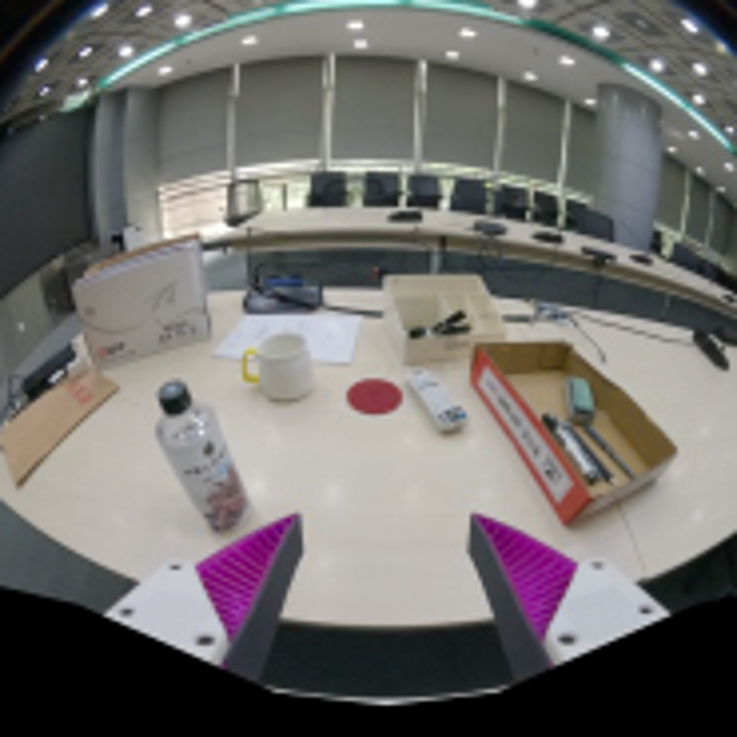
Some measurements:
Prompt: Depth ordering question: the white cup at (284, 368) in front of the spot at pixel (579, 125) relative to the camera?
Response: Yes.

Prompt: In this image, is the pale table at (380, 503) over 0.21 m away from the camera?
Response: Yes.

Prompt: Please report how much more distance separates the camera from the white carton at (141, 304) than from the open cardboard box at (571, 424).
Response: 0.16 m.

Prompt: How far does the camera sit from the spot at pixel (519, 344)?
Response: 0.59 m.

